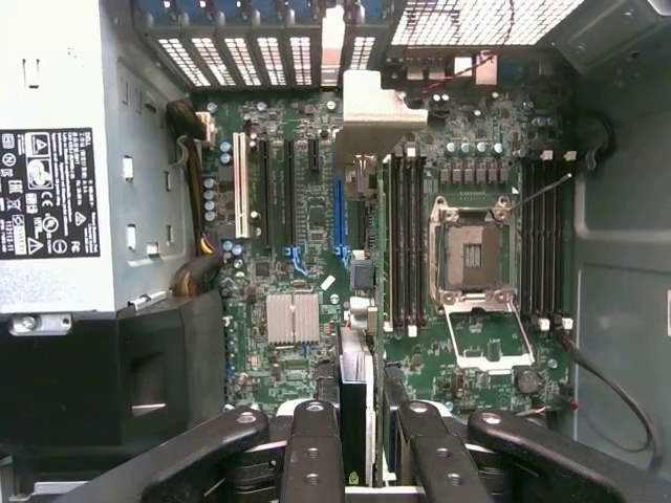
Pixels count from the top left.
| additional distance the surface at x=448, y=401 beyond the surface at x=432, y=423 | 26.3 cm |
| closer: the surface at x=254, y=402 or the surface at x=88, y=85 | the surface at x=88, y=85 |
| line length the surface at x=432, y=423 to the surface at x=656, y=215 | 27.2 cm |
